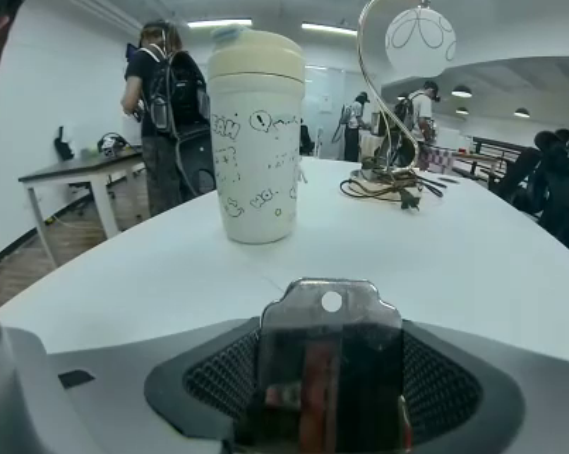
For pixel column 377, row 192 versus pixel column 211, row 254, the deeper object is pixel column 377, row 192.
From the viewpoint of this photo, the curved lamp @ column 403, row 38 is 8.8 inches away.
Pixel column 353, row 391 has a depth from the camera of 3.0 inches.
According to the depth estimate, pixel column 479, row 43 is 62.0 inches from the camera.
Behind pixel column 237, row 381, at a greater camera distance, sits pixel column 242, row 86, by 2.2 inches.
